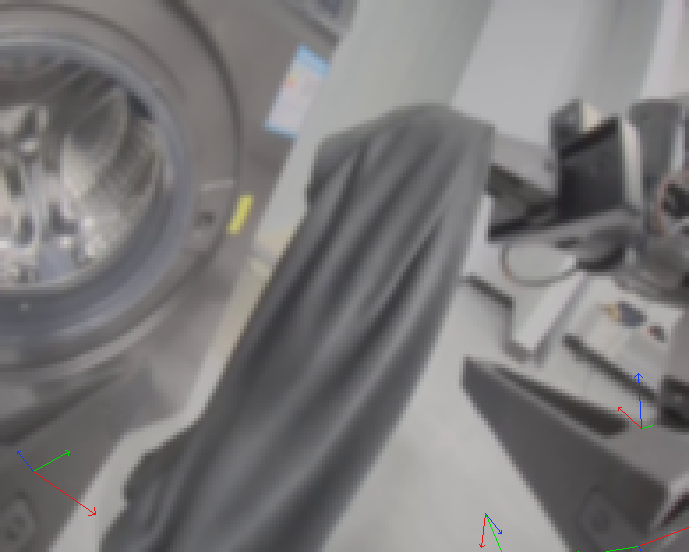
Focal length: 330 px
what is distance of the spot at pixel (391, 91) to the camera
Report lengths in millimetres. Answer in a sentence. The camera is 1527 mm from the spot at pixel (391, 91).
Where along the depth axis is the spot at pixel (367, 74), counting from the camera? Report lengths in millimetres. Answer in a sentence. The camera is 1297 mm from the spot at pixel (367, 74).
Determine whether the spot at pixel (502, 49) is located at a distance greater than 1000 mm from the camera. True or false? true
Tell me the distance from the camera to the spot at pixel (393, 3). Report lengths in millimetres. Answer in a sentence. I'd say 1124 mm.
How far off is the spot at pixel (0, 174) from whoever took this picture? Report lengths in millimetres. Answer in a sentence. I'd say 337 mm.
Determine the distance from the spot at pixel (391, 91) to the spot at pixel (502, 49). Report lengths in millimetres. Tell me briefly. About 1351 mm.
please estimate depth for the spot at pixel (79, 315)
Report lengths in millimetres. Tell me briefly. 323 mm.
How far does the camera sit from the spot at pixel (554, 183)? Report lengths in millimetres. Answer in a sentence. The depth is 152 mm.
